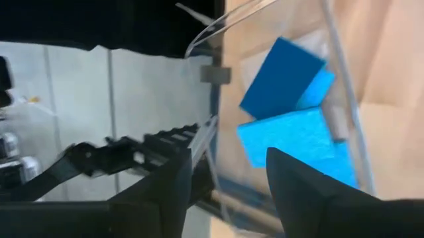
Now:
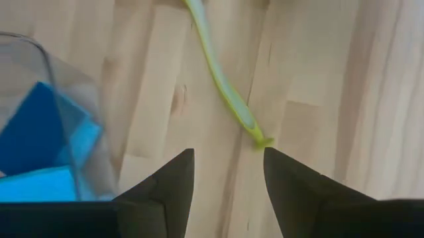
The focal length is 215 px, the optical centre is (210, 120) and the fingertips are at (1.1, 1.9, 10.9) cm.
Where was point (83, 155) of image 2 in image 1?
[317, 102]
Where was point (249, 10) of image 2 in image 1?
out of view
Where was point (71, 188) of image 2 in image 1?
[324, 128]
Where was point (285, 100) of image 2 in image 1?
out of view
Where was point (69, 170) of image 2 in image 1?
[318, 111]
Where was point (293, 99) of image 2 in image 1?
out of view
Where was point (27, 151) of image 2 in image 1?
[272, 97]
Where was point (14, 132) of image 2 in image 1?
[262, 82]
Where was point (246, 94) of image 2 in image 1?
out of view
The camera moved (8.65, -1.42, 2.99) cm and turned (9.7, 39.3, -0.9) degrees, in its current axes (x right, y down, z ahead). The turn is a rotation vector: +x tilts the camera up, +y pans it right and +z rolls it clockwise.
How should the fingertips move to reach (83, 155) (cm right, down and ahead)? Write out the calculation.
Same point in image 1: (317, 102)
Lens distortion: small
With the camera's turn undone = (317, 102) rotated by (-9.7, -39.3, 0.9) degrees = (161, 140)
Disparity in x = 161 − 83 = 78 px
Pixels from centre = 161 − 210 = -49 px
Depth = (focal length × move right − pixels from centre × move ahead) / disparity = (215 × 8.65 − (-49) × 2.99) / 78 = (1859.75 − (-146.51)) / 78 = 2006.26 / 78 = 25.7 cm
Right of the camera = (x − centre x) × depth / focal length = (83 − 210) × 25.7 / 215 = -15.2 cm
Down from the camera = (y − centre y) × depth / focal length = (155 − 120) × 25.7 / 215 = 4.2 cm
Offset = (right, down, depth) − fingertips = (-15.2, 4.2, 25.7) − (1.1, 1.9, 10.9) = (-16.3, 2.3, 14.8) cm
Between the fingers? no
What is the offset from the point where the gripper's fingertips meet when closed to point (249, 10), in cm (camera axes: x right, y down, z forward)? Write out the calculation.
Same point in image 1: out of view, so can't triangulate
Estimated depth ≈ 26.4 cm
Right of the camera ≈ 4.9 cm
Down from the camera ≈ -13.7 cm
Offset = (right, down, depth) − fingertips = (4.9, -13.7, 26.4) − (1.1, 1.9, 10.9) = (3.8, -15.6, 15.5) cm
Between the fingers? no
